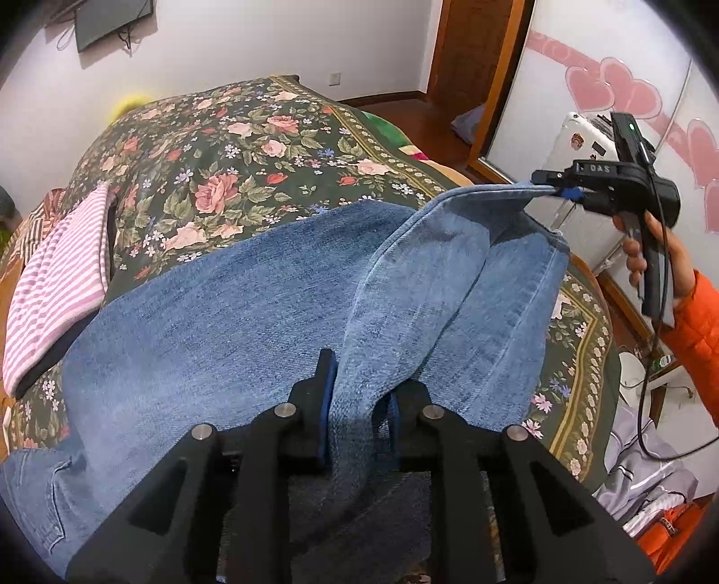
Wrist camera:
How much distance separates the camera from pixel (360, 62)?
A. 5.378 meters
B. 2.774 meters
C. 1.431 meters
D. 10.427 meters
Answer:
C. 1.431 meters
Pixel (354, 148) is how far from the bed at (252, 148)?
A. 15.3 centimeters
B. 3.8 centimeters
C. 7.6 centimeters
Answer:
A. 15.3 centimeters
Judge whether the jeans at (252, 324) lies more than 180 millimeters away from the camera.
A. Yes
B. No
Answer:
B. No
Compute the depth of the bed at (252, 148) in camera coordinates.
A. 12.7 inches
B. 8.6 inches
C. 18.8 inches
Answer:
A. 12.7 inches
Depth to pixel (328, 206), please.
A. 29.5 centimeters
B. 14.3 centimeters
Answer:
A. 29.5 centimeters
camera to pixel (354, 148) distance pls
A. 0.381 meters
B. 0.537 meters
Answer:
A. 0.381 meters
